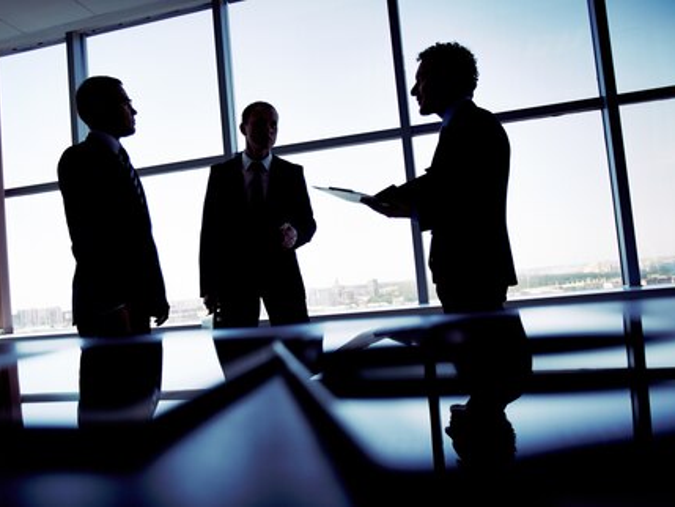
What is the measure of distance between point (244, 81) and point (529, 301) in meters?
3.01

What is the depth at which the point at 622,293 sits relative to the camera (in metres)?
3.89

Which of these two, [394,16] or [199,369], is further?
[394,16]

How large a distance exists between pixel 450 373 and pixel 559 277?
4.31m

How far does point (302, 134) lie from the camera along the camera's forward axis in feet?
14.6

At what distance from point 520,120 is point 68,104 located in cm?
413

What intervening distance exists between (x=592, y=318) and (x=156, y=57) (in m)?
5.00

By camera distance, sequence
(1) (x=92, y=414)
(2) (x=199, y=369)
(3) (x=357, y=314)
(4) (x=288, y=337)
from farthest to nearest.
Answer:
1. (3) (x=357, y=314)
2. (4) (x=288, y=337)
3. (2) (x=199, y=369)
4. (1) (x=92, y=414)

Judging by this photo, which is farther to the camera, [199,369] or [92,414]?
[199,369]

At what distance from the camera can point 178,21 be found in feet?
15.7

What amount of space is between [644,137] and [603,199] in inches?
21.1

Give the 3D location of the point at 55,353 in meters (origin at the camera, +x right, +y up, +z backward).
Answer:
(-0.37, -0.13, -0.65)

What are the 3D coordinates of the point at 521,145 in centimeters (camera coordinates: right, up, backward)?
(144, 85, -427)

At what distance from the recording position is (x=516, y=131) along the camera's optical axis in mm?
4273

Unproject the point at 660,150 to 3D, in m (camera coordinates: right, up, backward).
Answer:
(2.42, 0.78, -4.19)

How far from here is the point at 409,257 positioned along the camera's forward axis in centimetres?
439

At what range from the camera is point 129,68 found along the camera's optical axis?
15.9 ft

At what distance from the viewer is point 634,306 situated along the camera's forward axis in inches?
35.9

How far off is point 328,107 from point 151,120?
5.56 feet

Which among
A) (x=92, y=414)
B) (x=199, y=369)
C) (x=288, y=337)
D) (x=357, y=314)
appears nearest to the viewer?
(x=92, y=414)

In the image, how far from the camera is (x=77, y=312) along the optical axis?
1.55m

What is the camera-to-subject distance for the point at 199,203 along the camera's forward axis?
15.5 feet

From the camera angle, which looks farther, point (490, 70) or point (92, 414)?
point (490, 70)
